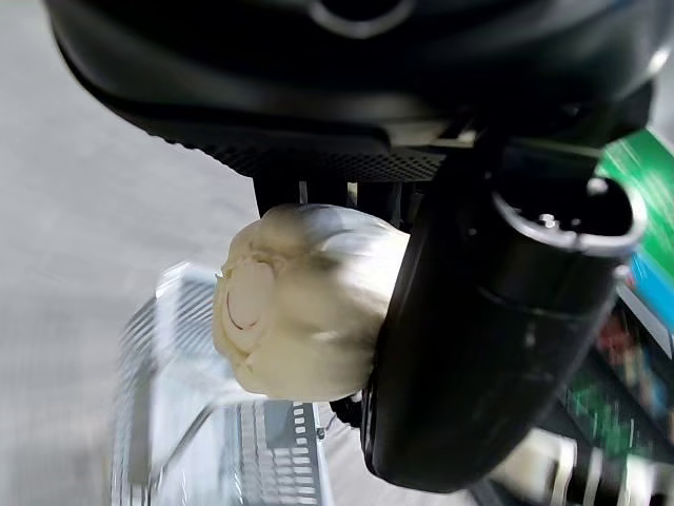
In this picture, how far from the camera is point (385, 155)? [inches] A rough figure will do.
3 inches
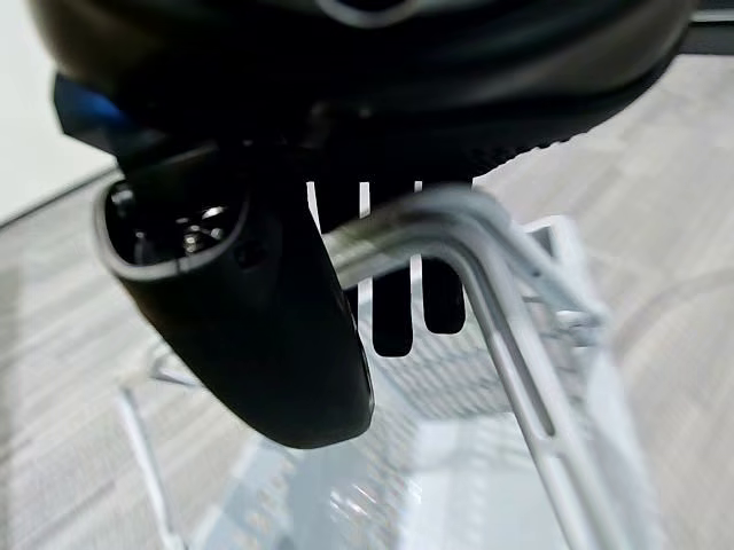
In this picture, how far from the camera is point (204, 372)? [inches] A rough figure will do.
3 inches
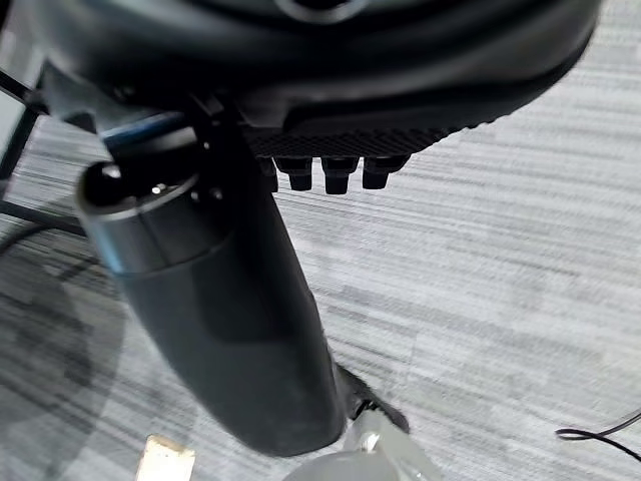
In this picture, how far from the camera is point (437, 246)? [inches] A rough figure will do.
24 inches
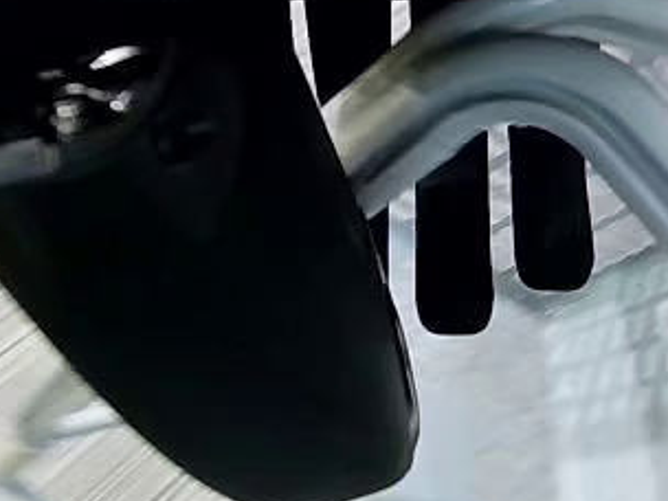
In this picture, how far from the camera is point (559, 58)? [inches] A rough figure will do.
3 inches
